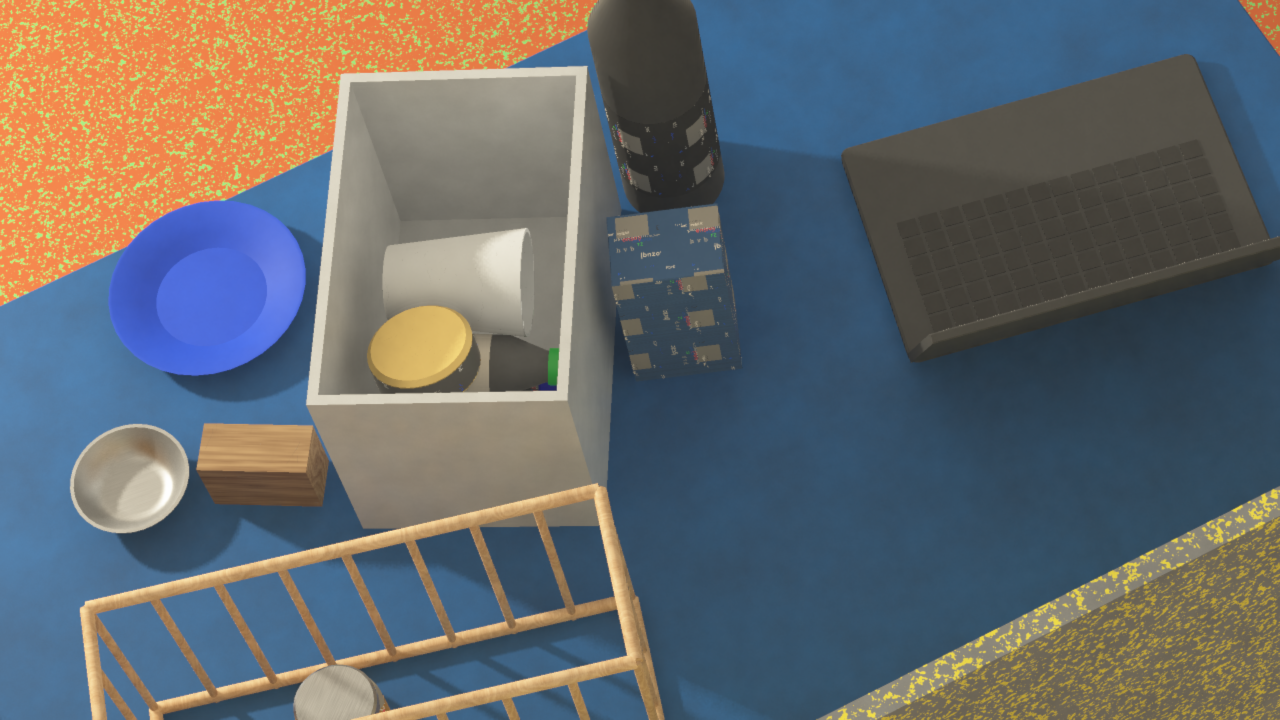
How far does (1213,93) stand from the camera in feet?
8.61

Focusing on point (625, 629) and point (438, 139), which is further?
point (438, 139)

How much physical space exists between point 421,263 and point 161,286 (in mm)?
320

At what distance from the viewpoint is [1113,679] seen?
229.6cm

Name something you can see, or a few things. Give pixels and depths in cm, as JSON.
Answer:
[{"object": "can", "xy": [424, 352], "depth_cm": 239.1}, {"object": "block", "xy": [263, 464], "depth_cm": 248.9}]

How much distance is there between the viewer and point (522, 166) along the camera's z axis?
2.57 meters

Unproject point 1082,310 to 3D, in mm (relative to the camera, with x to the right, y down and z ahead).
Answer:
(354, -40, 2459)

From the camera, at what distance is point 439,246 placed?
2448mm

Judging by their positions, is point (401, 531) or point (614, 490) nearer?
point (401, 531)

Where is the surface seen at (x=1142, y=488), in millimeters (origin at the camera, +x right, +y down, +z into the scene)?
(401, 103, 2457)

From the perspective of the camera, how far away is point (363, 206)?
250.7 centimetres

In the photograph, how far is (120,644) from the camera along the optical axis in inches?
98.35

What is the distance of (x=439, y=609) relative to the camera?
2.40 m

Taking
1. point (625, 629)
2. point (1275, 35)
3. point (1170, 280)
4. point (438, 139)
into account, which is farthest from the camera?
point (1275, 35)

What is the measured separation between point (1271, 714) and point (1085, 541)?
0.795ft

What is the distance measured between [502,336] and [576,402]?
133 millimetres

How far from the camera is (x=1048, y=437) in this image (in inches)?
97.94

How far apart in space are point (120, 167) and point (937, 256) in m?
1.52
